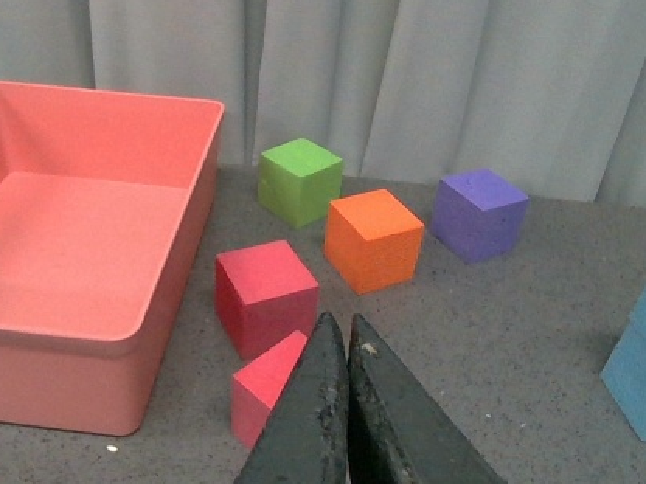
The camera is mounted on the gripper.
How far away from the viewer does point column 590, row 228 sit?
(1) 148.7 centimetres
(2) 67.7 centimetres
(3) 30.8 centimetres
(2)

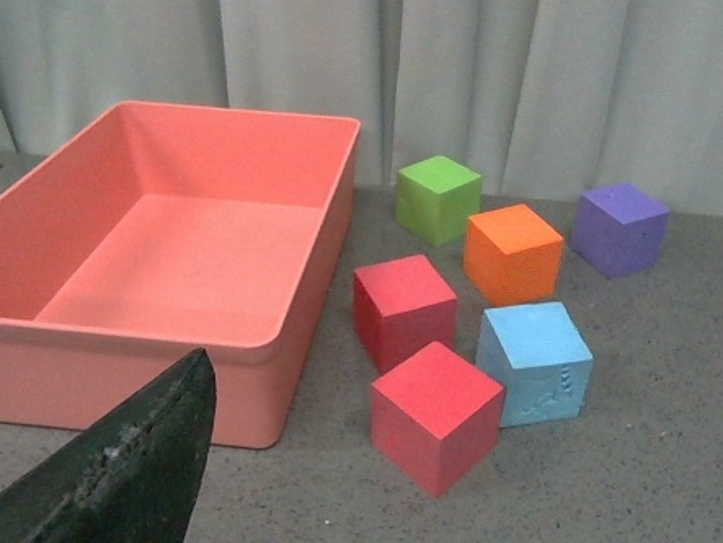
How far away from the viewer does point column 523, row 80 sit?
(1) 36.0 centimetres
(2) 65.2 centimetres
(2)

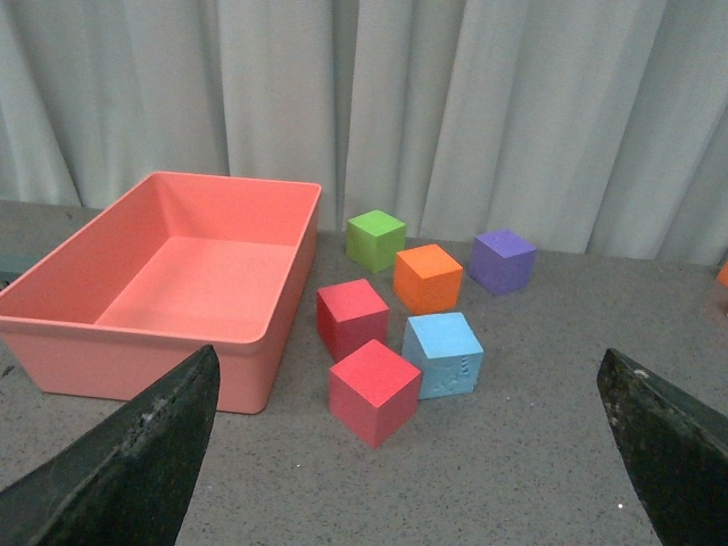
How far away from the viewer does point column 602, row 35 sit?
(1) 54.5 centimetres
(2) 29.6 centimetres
(1)

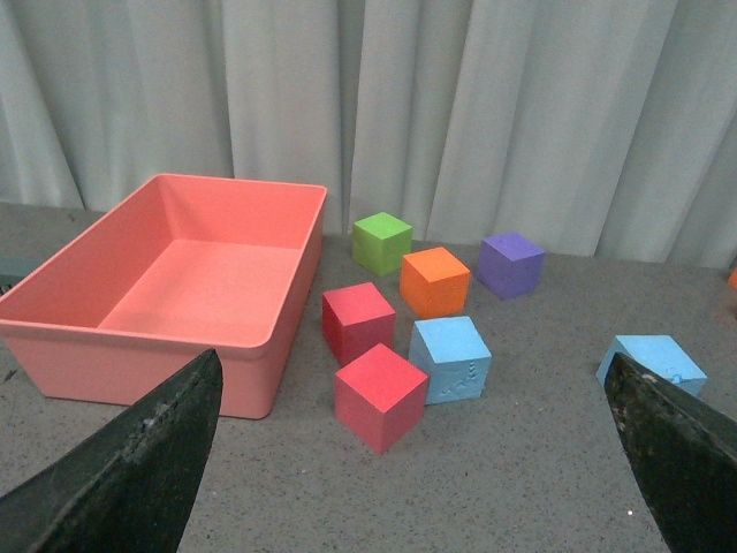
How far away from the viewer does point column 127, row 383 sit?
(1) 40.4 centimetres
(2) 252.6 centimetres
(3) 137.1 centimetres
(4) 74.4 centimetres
(1)

